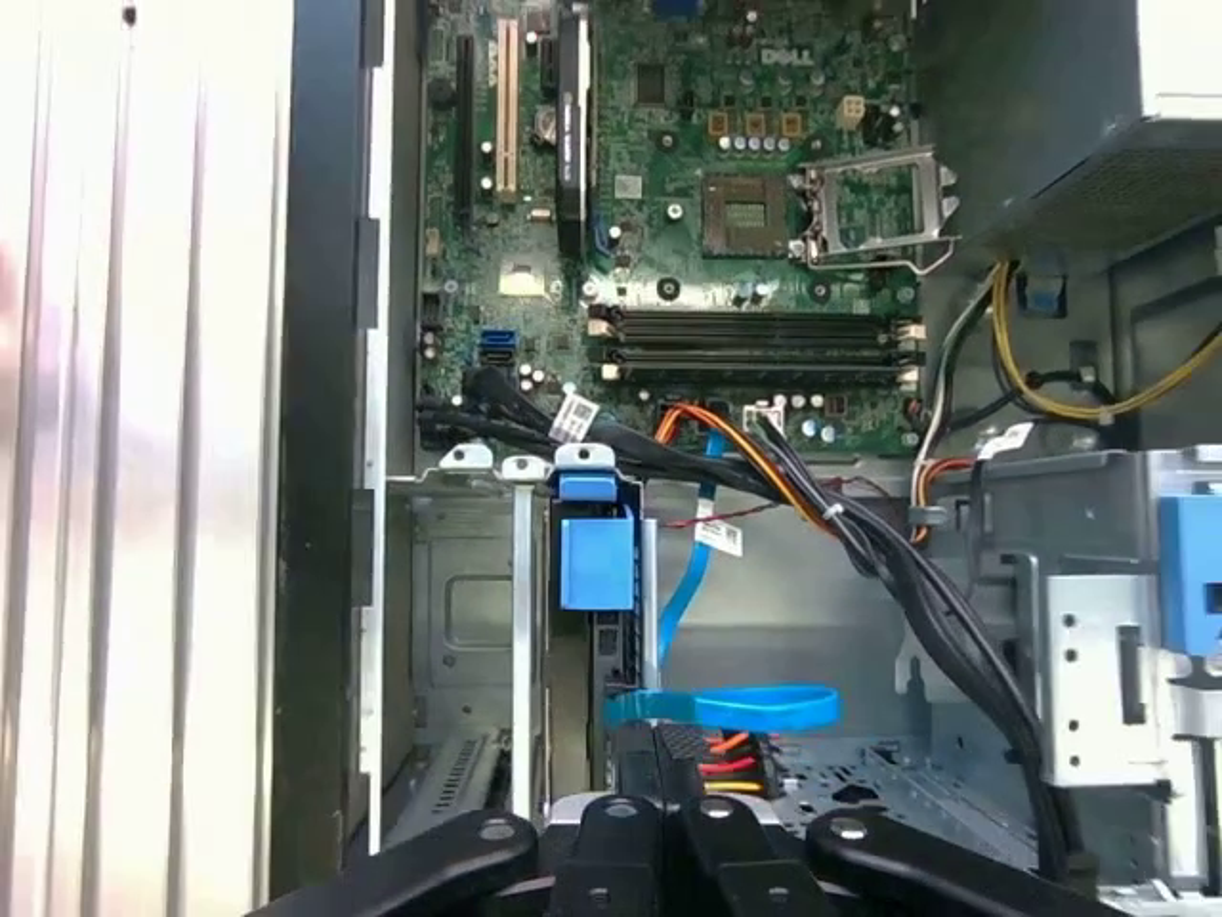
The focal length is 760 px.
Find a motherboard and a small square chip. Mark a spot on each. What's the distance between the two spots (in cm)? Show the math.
Motherboard: pixel (680, 190), depth ≈ 37.3 cm
Small square chip: pixel (652, 75), depth ≈ 37.6 cm
Offset in the image plane ≈ 6.1 cm
Depth offset = 37.6 − 37.3 = 0.3 cm
Straight-line distance = √(offset in the image plane² + depth offset²) = √(6.1² + 0.3²) = 6.1 cm
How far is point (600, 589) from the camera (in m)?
0.22
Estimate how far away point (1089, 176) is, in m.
0.28
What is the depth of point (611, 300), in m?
0.37
